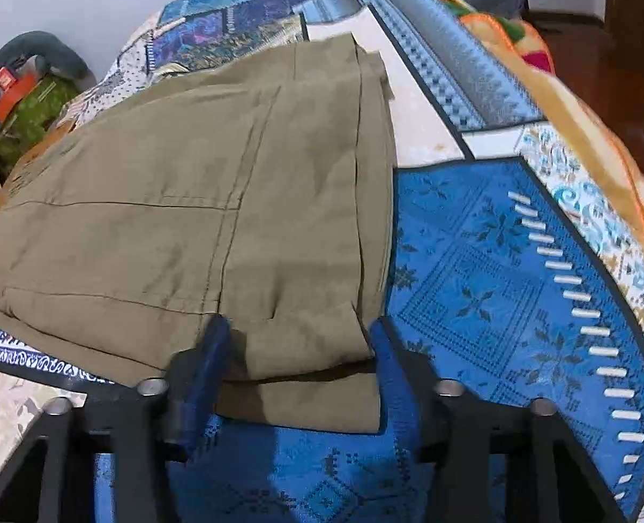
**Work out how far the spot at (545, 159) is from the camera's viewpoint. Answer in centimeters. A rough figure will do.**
About 18 cm.

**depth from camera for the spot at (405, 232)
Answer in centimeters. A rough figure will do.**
About 17 cm.

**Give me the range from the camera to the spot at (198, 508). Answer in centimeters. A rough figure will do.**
About 9 cm.

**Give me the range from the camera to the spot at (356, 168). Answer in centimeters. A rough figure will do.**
About 18 cm.

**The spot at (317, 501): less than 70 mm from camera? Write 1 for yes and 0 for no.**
0

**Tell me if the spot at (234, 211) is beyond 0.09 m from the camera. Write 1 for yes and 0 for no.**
1

